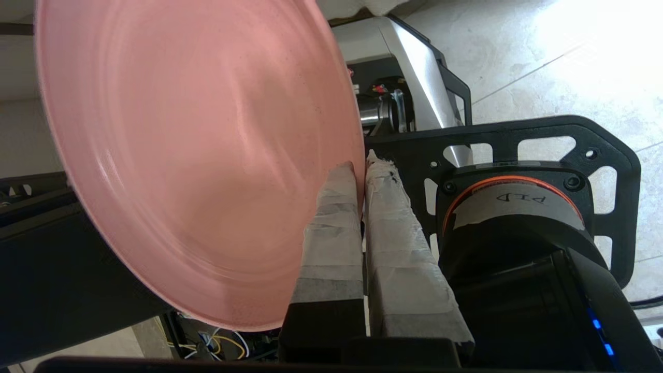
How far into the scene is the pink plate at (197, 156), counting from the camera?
~0.207 m
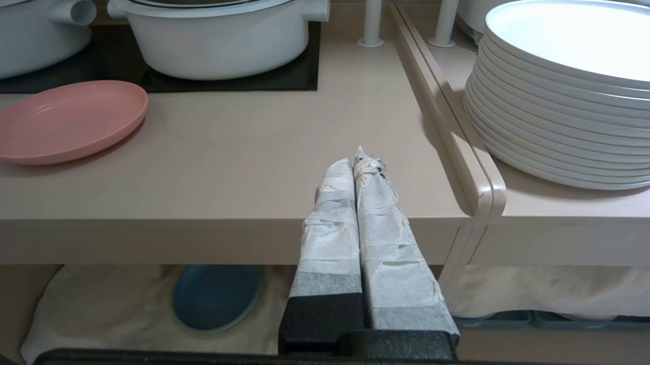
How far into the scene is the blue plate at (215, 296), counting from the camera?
~0.663 m
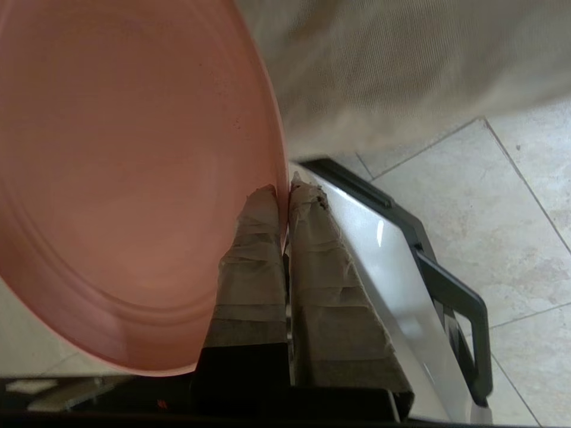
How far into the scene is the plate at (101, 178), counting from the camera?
~0.187 m
